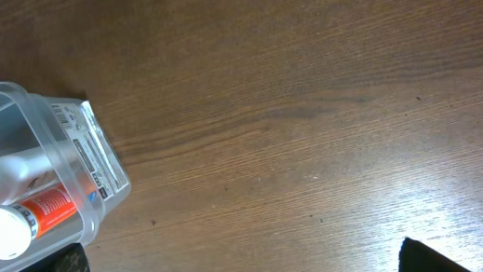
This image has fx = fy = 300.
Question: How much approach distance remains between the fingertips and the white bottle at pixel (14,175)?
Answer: Around 119 mm

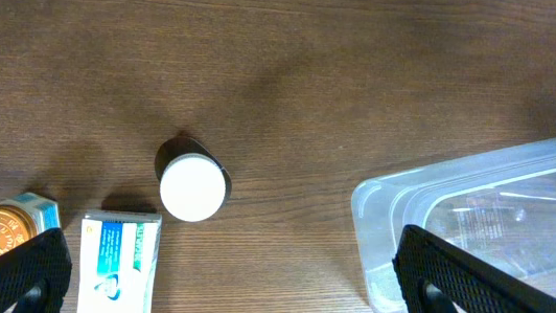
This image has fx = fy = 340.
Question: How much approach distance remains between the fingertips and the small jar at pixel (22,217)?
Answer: Around 87 mm

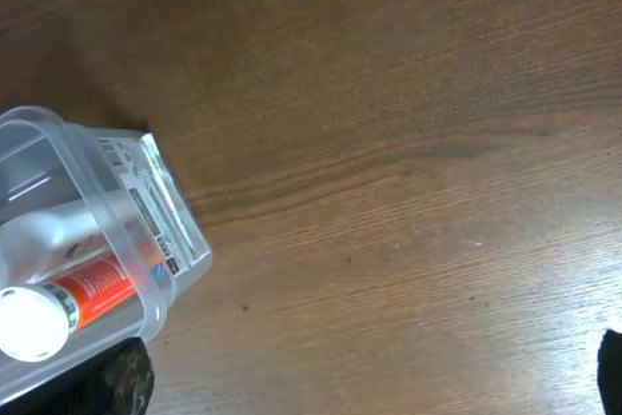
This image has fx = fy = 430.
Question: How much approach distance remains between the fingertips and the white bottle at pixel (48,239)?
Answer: Around 119 mm

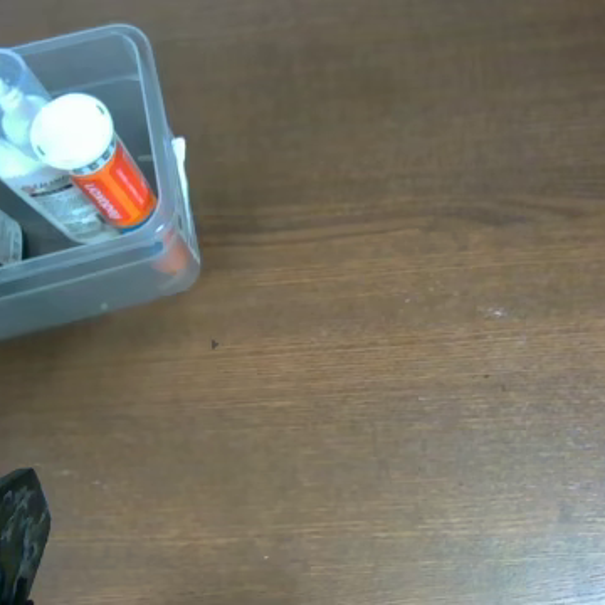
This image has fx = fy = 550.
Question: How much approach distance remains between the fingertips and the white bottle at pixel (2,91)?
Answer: Around 178 mm

